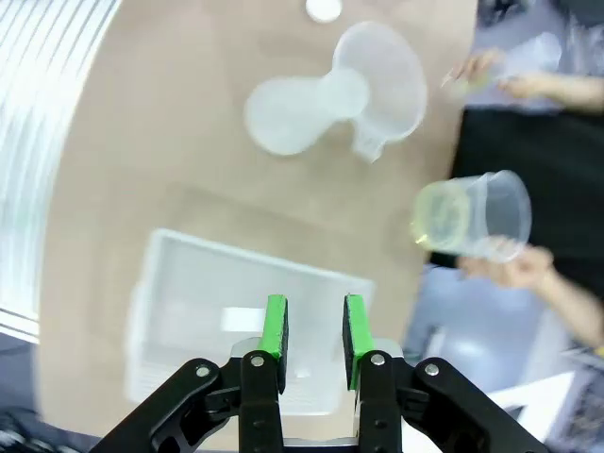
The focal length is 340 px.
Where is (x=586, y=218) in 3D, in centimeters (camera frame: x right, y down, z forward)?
(42.9, -2.1, 39.4)

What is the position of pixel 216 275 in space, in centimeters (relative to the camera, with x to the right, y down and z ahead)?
(-11.7, 5.6, 44.1)

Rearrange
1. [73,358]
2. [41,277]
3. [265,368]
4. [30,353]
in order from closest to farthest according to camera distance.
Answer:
[265,368] < [41,277] < [73,358] < [30,353]

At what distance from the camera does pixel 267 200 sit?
1.499ft

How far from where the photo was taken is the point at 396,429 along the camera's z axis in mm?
76

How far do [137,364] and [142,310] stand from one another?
0.271 feet

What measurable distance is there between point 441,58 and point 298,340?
56.0 cm

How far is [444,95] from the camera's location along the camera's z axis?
564mm

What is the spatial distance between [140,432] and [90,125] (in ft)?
1.285

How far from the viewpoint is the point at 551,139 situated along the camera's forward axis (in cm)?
44.6

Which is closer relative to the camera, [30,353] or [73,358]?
[73,358]

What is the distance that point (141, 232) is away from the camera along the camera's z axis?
1.285 ft

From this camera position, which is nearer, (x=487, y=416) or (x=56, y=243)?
(x=487, y=416)

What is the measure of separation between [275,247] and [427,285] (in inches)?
63.61

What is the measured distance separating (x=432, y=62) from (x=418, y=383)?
605 mm

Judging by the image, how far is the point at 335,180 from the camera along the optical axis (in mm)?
497

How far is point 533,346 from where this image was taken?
2634mm

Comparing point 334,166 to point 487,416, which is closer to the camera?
point 487,416

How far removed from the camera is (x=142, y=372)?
0.410 metres

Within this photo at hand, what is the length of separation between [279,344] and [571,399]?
3.565 meters

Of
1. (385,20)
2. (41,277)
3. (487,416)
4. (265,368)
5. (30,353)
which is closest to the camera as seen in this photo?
(487,416)

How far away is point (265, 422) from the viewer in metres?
0.079

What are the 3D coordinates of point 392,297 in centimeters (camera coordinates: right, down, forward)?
(15.2, 11.4, 57.6)
